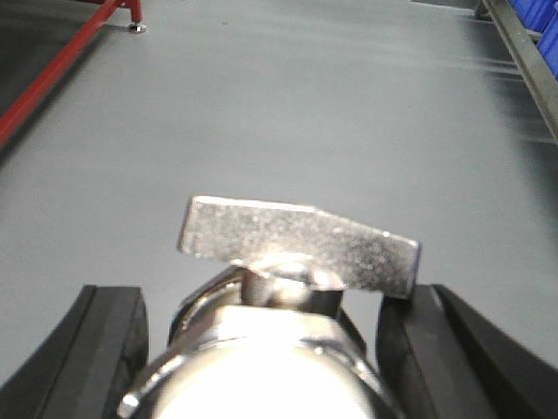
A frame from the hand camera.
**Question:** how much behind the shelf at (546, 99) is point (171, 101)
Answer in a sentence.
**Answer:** Point (171, 101) sits 0.30m further back.

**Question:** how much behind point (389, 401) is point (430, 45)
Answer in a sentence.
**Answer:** Point (430, 45) sits 2.41m further back.

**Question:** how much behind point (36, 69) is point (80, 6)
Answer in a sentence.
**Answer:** Point (80, 6) sits 0.41m further back.

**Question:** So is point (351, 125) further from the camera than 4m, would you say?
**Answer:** no

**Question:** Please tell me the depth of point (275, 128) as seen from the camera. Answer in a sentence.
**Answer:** Point (275, 128) sits about 1.94m away.

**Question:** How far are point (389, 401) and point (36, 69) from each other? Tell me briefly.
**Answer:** About 2.23m, straight-line.

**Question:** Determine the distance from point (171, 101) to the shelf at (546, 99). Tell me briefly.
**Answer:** About 1.28m, straight-line.

